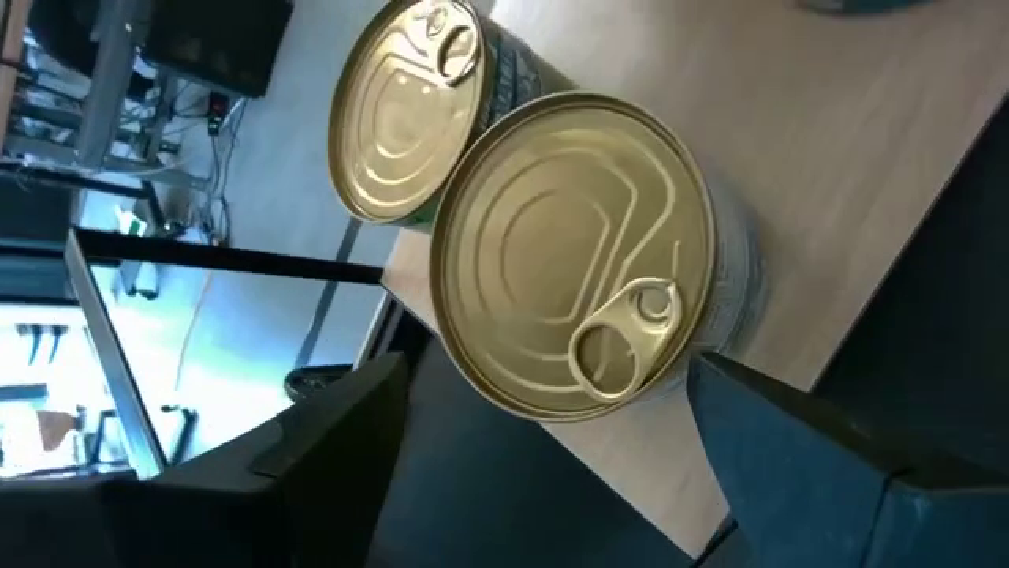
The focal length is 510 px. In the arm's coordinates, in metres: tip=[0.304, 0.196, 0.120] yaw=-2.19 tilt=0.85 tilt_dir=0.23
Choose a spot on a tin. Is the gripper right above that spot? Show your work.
Tin: at (596, 273)
Going straight down, the gripper lands at: (610, 377)
Error right in the image ~ -0.003 m
Error up in the image ~ 0.026 m
Image right, in the arm's axes = (cos(yaw), sin(yaw)) = (cos(-2.19), sin(-2.19)) = (-0.580, -0.814)
Image up, in the arm's axes = (-sin(yaw), cos(yaw)) = (0.814, -0.580)
Move = error right * image right + error up * image up = -0.003 * (-0.580, -0.814) + 0.026 * (0.814, -0.580) = (0.023, -0.013) m
New position = tip + move = (0.304, 0.196) + (0.023, -0.013) = (0.327, 0.183) m
Distance to move = sqrt(0.023**2 + (-0.013)**2) = 0.026 m
Lined up (within 0.02 m)? 0.026 >= 0.02, so no
